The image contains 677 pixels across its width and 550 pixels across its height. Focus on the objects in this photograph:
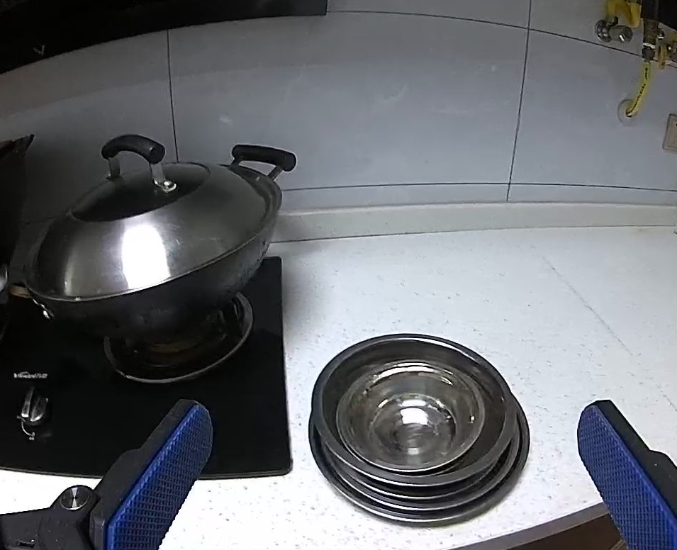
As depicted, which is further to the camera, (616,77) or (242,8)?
(616,77)

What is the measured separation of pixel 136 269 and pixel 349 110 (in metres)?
0.445

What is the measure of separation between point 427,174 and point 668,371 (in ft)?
1.660

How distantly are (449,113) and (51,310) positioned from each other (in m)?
0.644

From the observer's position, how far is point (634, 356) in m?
0.470

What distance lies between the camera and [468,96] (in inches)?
26.22

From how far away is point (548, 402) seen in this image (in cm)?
42.2

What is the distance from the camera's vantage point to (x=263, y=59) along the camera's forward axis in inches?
23.84

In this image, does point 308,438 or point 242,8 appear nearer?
point 308,438

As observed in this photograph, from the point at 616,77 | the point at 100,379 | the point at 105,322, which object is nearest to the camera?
the point at 105,322

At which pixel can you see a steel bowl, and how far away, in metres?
(413, 423), 0.393 metres

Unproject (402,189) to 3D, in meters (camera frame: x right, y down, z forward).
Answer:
(0.110, -0.150, 0.748)

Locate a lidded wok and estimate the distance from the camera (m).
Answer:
(154, 242), 0.373 m

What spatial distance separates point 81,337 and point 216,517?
34.9 centimetres

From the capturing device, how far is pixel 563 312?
0.561m

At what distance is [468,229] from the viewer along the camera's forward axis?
78.6cm

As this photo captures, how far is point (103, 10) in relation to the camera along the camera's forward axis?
0.468 m

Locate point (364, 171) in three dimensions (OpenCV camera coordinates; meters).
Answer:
(0.041, -0.176, 0.722)

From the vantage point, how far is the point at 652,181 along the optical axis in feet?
2.568

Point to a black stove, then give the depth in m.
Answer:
(55, 412), 0.411 m
